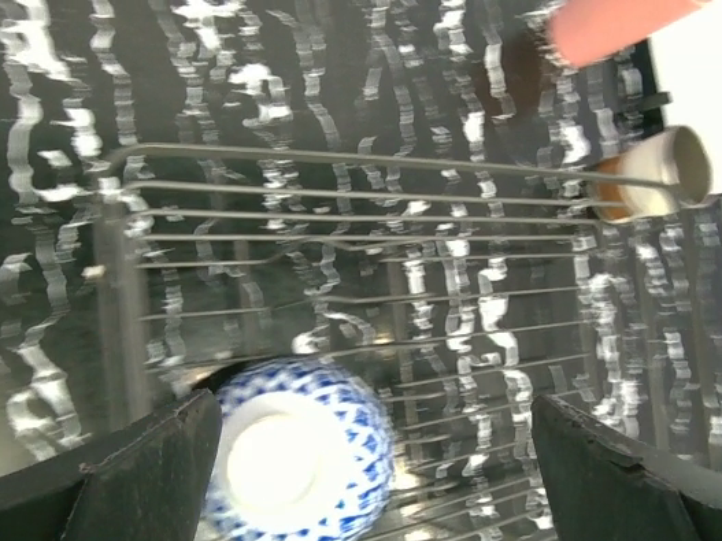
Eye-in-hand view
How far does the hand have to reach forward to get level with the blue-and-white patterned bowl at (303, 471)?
~3.4 centimetres
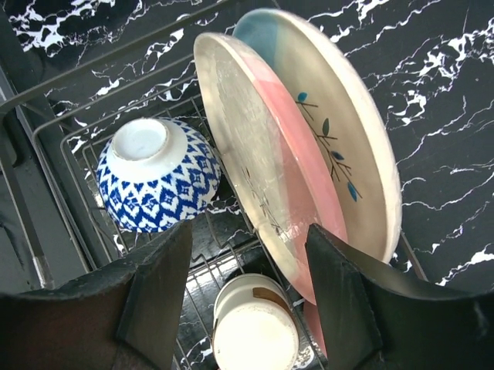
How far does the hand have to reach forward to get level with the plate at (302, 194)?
~2.2 centimetres
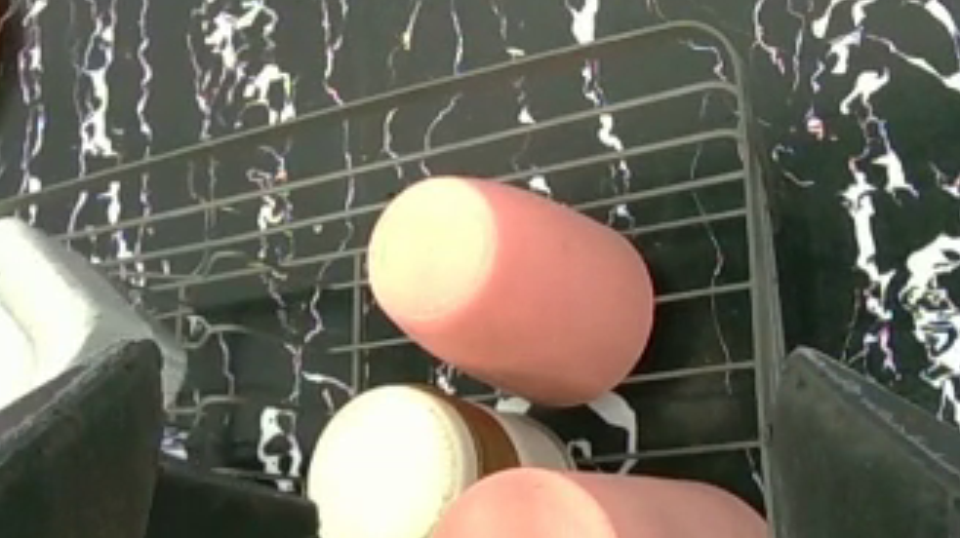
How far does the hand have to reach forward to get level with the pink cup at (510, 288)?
~14.6 centimetres
